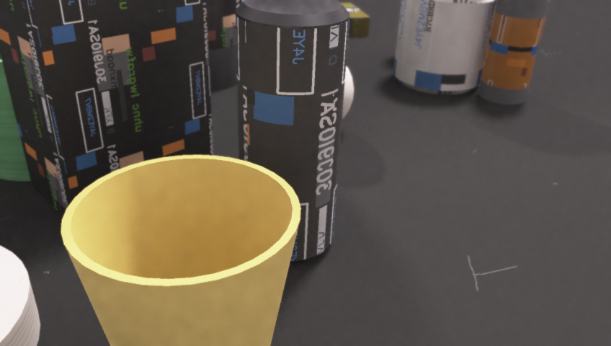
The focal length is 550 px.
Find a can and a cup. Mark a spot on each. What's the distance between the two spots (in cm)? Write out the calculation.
Can: pixel (295, 103), depth ≈ 24.9 cm
Cup: pixel (184, 241), depth ≈ 24.5 cm
Gap in the image plane ≈ 7.9 cm
Depth gap = 24.9 − 24.5 = 0.4 cm
Distance = √(gap in the image plane² + depth gap²) = √(7.9² + 0.4²) = 7.9 cm
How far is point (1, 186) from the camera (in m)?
0.357
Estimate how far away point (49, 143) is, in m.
0.302
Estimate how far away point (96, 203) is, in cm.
21.1
